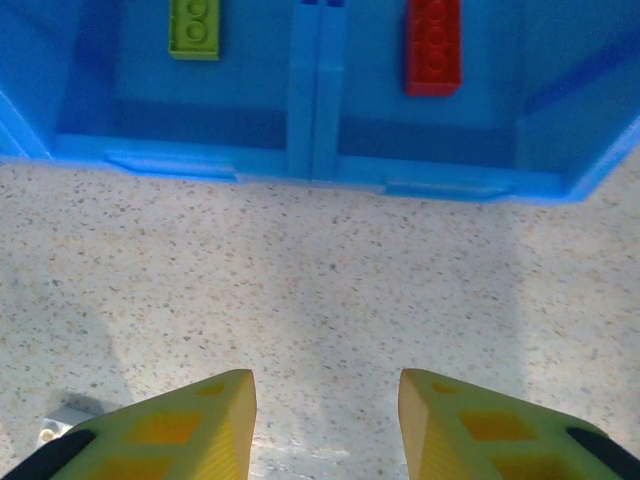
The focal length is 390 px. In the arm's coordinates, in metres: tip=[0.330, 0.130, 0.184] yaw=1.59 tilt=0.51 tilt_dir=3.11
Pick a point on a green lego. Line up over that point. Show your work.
Green lego: pixel (195, 25)
Spot straight below the gripper: (319, 309)
Offset right in the image ≈ -0.078 m
Offset up in the image ≈ 0.188 m
Image right, in the arm's axes = (cos(yaw), sin(yaw)) = (cos(1.59), sin(1.59)) = (-0.019, 1.000)
Image up, in the arm's axes = (-sin(yaw), cos(yaw)) = (-1.000, -0.019)
Move = offset right × image right + offset up × image up = -0.078 × (-0.019, 1.000) + 0.188 × (-1.000, -0.019) = (-0.187, -0.082) m
Goal = tip + move = (0.330, 0.130) + (-0.187, -0.082) = (0.143, 0.048) m
Distance to move = √((-0.187)² + (-0.082)²) = 0.204 m
Lined up before moving (within 0.02 m)? 0.204 ≥ 0.02, so no
